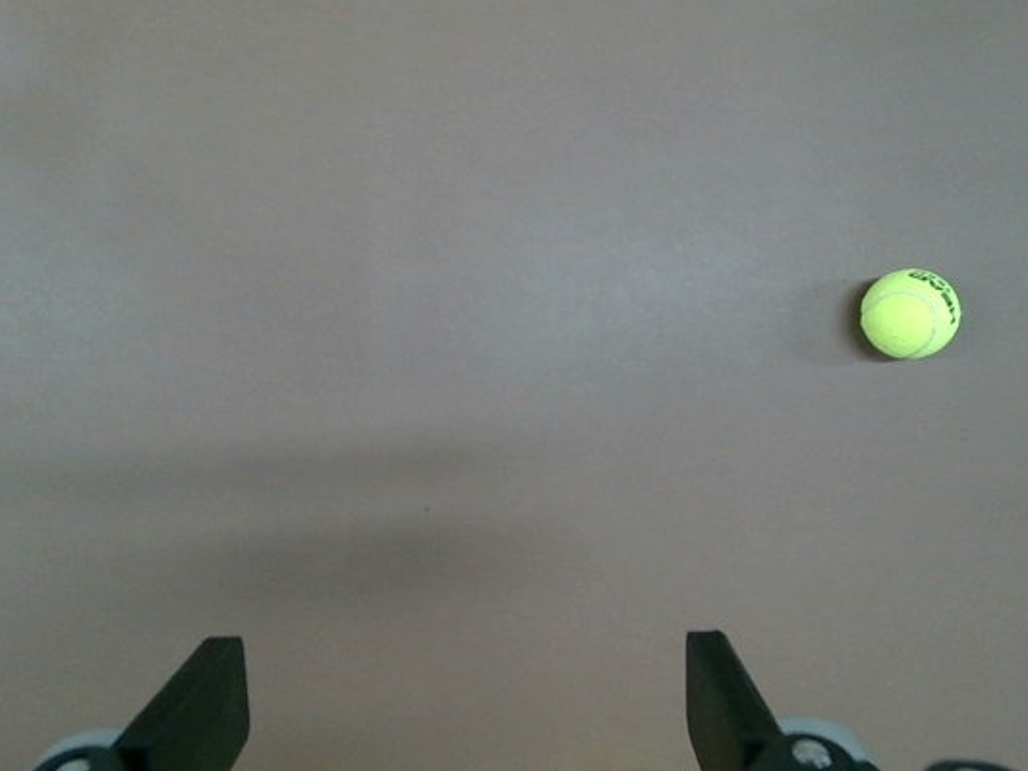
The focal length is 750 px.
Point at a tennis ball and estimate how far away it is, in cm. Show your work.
Pixel: (909, 315)
Edge pixels: (910, 269), (910, 358)
Span in pixels = 358 − 269 = 89 px
Physical span ≈ 6.5 cm
Distance from the camera = focal length × physical span ÷ span in pixels = 750 × 6.5 ÷ 89 = 54.8 cm
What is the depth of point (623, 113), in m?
0.584
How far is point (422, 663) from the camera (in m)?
0.605
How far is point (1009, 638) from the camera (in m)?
0.599
